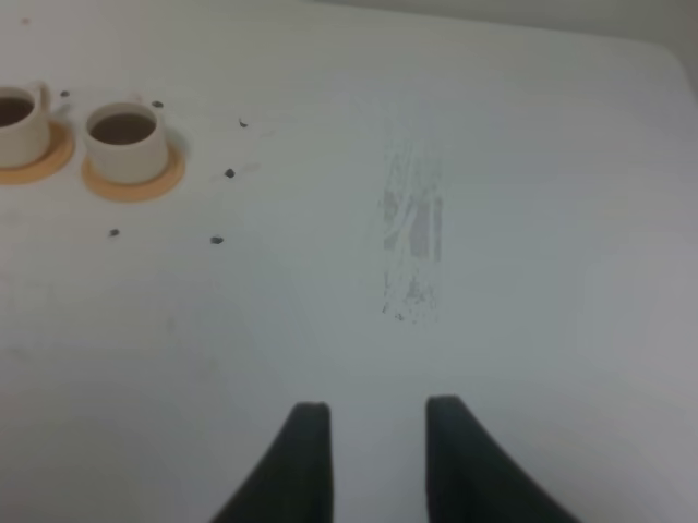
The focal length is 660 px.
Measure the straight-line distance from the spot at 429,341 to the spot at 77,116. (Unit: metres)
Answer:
around 0.345 m
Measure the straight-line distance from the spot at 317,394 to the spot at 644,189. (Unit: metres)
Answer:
around 0.328 m
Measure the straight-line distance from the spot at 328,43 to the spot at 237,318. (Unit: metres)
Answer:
around 0.337 m
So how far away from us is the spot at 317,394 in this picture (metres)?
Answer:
around 0.397 m
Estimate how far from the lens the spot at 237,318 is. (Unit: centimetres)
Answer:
around 42.9 cm
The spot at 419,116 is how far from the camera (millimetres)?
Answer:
around 586 mm
